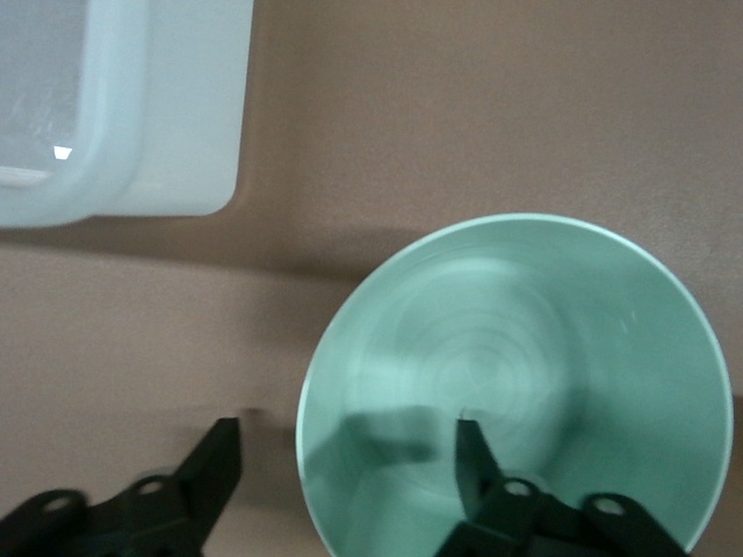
**Question:** How much reach is still needed along the approach axis to get level with the mint-green bowl located at (523, 384)?
**Answer:** 0.5 cm.

**Question:** The gripper needs to line up with the mint-green bowl located at (523, 384); what side-to-side move does that take?
**Answer:** Right: 6.5 cm.

